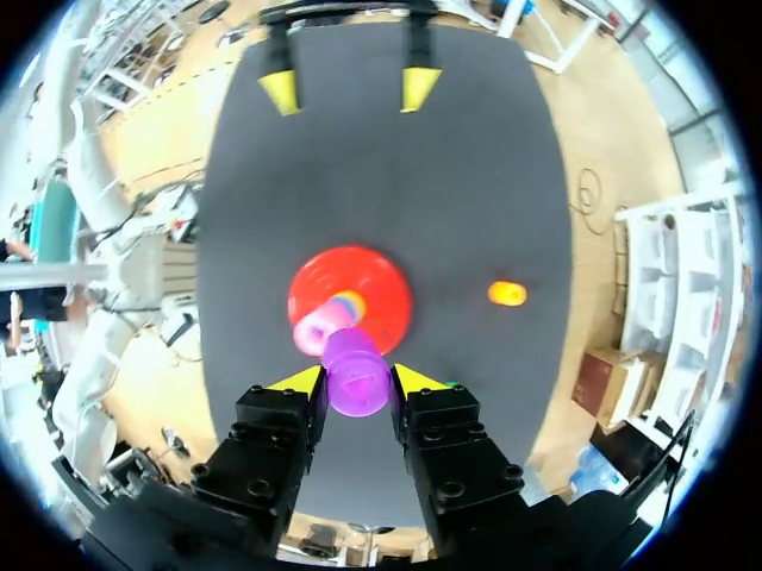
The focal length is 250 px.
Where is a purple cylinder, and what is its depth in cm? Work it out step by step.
Pixel: (355, 365)
Opposite edges: (327, 377), (388, 366)
Size in pixels = √((388 - 327)² + (377 - 366)²) = 62 px
True size ≈ 2.8 cm
Depth = focal length × true size / size in pixels = 250 × 2.8 / 62 = 11.3 cm
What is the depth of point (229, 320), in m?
0.390
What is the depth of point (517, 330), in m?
0.336
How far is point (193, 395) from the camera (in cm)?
134.2
